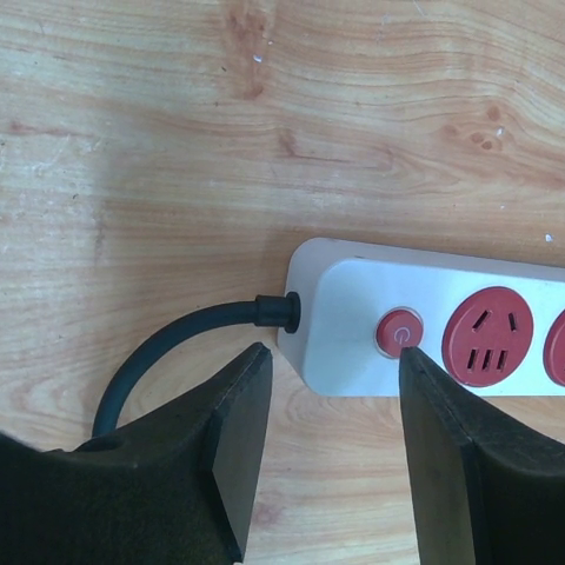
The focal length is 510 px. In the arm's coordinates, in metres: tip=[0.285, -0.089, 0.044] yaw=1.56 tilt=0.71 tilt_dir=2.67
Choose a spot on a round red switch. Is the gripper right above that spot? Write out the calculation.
Round red switch: pixel (400, 326)
Spot straight below the gripper: (329, 344)
Offset right in the image ≈ 0.022 m
Offset up in the image ≈ 0.004 m
Image right, in the arm's axes = (cos(yaw), sin(yaw)) = (cos(1.56), sin(1.56)) = (0.011, 1.000)
Image up, in the arm's axes = (-sin(yaw), cos(yaw)) = (-1.000, 0.011)
Move = offset right * image right + offset up * image up = 0.022 * (0.011, 1.000) + 0.004 * (-1.000, 0.011) = (-0.004, 0.022) m
New position = tip + move = (0.285, -0.089) + (-0.004, 0.022) = (0.281, -0.067) m
Length of the move = sqrt((-0.004)^2 + 0.022^2) = 0.022 m
Lined up (within 0.02 m)? 0.022 >= 0.02, so no
